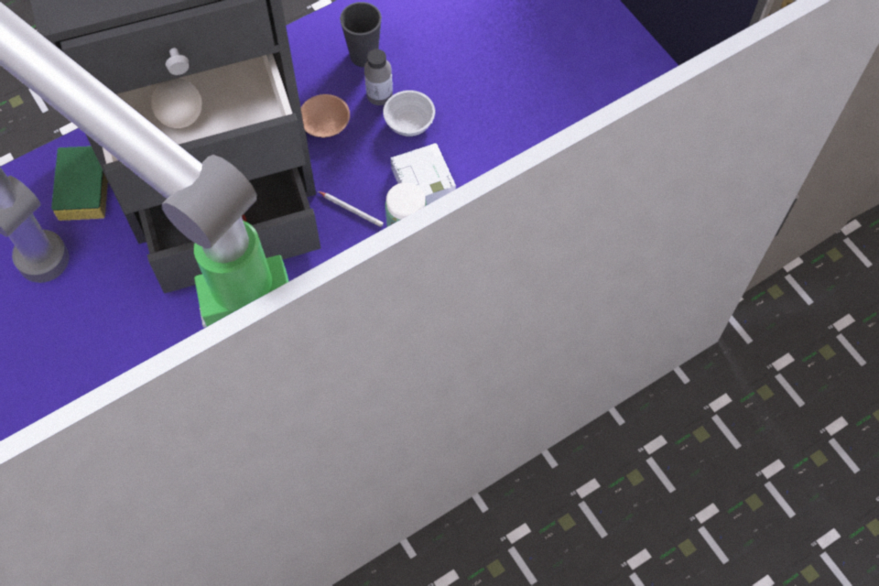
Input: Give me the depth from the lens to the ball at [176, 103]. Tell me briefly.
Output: Maybe 1.54 m.
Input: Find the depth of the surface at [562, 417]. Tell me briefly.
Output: I'd estimate 2.18 m.
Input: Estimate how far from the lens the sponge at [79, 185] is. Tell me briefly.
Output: It's roughly 1.82 m from the lens.
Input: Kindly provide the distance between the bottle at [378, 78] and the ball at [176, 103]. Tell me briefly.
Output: It comes to 0.42 m.
